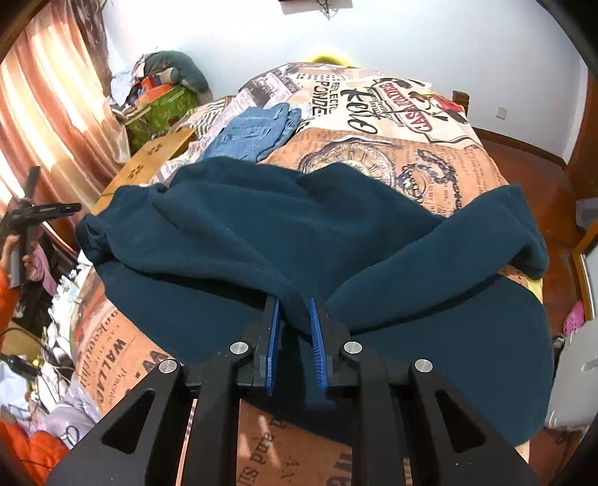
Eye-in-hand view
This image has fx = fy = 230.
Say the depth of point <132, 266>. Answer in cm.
19.3 centimetres or so.

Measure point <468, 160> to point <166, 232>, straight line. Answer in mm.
About 419 millimetres apart.

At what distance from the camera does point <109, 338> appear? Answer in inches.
Its depth is about 5.8 inches.

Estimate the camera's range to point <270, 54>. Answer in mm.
1087 millimetres from the camera.

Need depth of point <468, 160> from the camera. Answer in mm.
The depth is 259 millimetres.

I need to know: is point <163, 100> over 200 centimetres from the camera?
nope

